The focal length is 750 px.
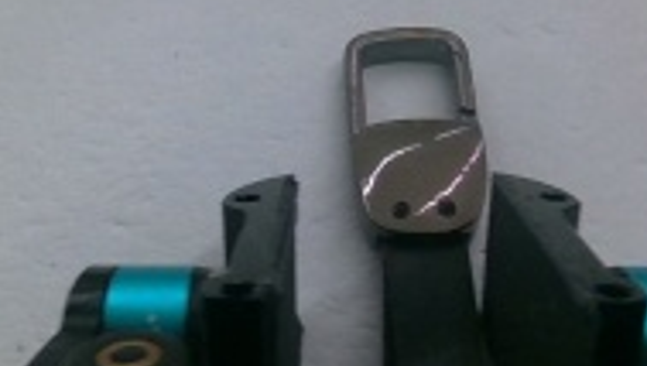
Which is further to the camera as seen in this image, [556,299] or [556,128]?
[556,128]

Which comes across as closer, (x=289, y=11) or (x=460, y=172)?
(x=460, y=172)

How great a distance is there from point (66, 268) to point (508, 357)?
69mm

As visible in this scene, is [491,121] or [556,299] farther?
[491,121]

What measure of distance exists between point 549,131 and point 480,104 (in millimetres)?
13

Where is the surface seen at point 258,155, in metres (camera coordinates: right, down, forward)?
(-0.011, -0.004, 0.127)

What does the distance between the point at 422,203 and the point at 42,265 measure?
60 mm

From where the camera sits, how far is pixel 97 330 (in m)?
0.080

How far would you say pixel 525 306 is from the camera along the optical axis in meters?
0.084

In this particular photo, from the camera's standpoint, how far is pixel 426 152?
11.0cm

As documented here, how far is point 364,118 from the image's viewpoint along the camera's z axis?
12.8 cm

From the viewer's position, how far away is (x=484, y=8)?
0.145 metres

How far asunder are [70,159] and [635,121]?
98 mm

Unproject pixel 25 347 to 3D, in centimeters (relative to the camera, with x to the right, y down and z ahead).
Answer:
(-4.5, 2.5, 11.0)

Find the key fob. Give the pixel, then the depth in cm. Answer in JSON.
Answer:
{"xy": [415, 172], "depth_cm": 10.7}

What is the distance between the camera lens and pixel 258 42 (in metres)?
0.140

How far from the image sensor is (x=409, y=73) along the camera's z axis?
137 millimetres

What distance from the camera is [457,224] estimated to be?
10.2 cm
